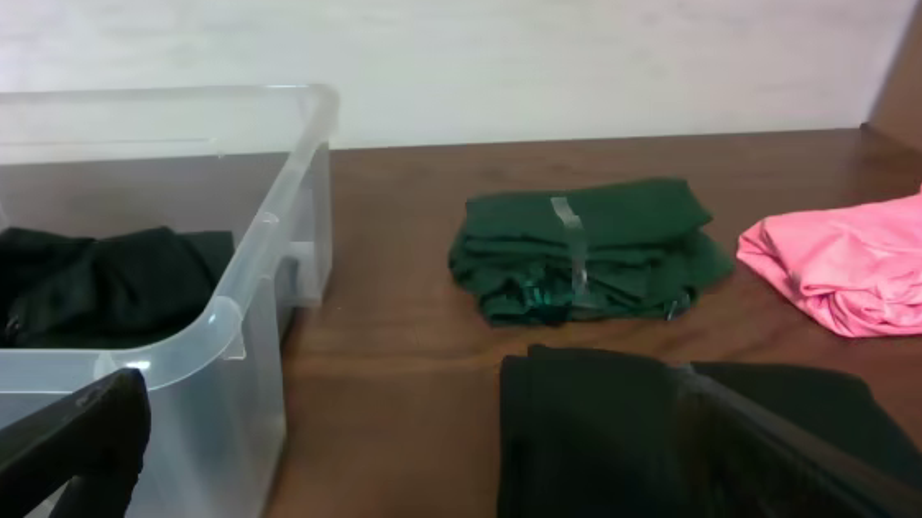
How far am I from the folded green garment at pixel [587, 247], measured at the fingertips, in cm?
27.8

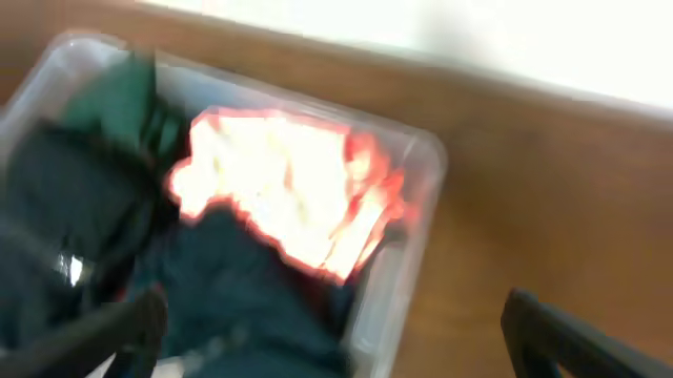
How far am I from the container at pixel [414, 227], measured at the fingertips, in cm?
22.7

